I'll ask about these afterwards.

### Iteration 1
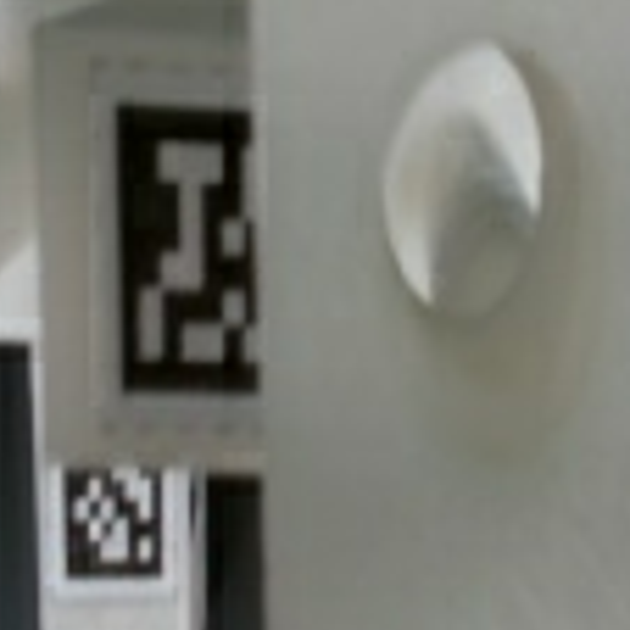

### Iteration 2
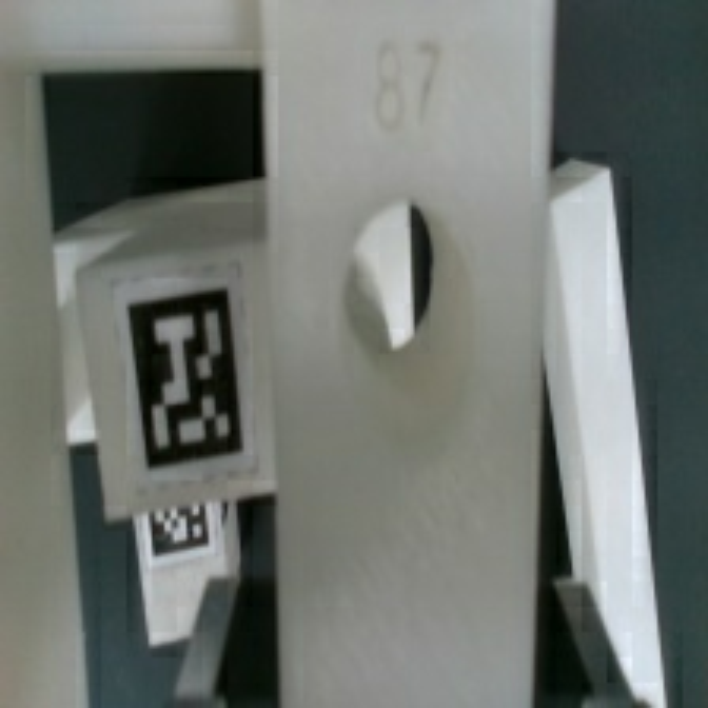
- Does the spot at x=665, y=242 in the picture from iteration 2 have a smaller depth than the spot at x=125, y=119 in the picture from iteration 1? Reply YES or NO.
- NO
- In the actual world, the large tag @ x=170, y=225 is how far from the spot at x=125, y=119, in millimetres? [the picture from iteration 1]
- 9 mm
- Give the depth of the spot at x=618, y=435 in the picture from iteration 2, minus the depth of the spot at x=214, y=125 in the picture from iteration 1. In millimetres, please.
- 74 mm
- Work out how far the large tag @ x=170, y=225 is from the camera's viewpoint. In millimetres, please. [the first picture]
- 110 mm
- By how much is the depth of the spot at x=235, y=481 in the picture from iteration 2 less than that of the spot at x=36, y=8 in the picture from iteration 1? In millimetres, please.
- 36 mm
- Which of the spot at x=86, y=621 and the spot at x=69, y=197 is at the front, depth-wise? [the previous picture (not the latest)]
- the spot at x=69, y=197
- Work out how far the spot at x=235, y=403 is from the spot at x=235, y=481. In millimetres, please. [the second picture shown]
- 10 mm
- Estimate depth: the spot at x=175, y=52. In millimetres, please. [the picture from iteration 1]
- 107 mm
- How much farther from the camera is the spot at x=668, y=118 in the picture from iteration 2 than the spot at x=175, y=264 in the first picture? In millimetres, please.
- 85 mm
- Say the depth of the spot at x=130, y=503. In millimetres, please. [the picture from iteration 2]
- 103 mm
